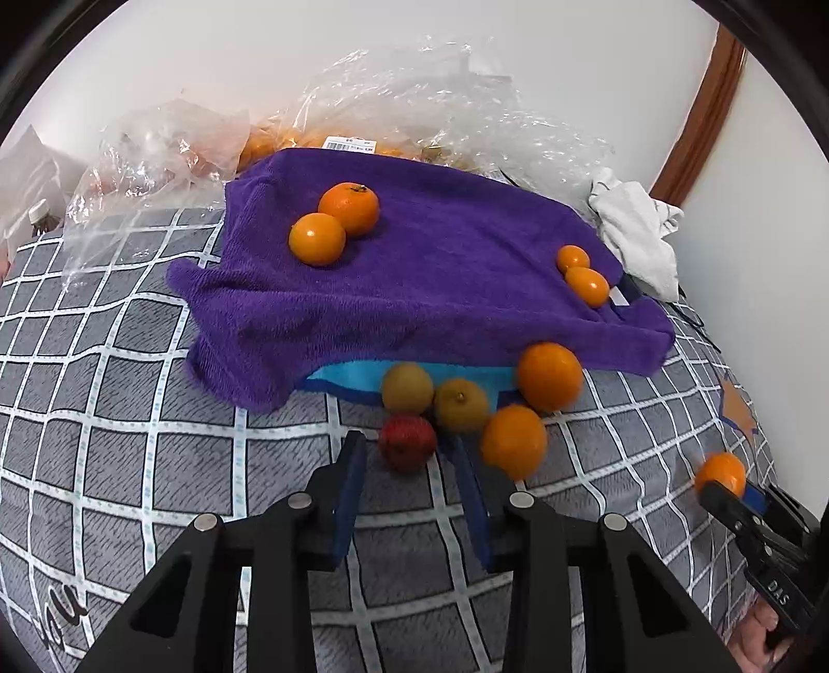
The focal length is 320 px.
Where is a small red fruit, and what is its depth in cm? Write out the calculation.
Position in the image: (407, 441)
Endpoints: (378, 444), (437, 444)
Apparent size = 437 - 378 = 59 px
True size ≈ 2.4 cm
Distance = focal length × true size / apparent size = 320 × 2.4 / 59 = 13.0 cm
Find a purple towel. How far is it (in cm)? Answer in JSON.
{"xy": [446, 269], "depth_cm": 21.6}
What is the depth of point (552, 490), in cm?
13.9
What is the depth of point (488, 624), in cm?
9.3
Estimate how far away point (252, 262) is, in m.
0.133
